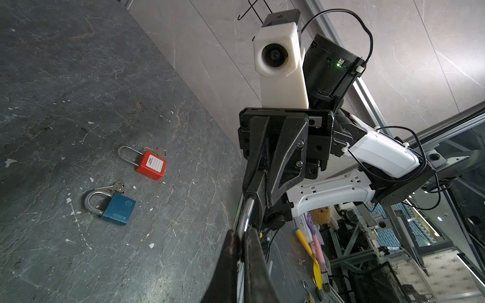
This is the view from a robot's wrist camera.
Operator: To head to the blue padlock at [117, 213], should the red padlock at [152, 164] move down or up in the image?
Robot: Down
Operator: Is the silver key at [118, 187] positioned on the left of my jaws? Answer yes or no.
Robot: Yes
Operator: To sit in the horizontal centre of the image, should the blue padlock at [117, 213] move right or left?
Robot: Right
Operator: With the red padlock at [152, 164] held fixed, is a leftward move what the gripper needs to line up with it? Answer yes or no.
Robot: Yes
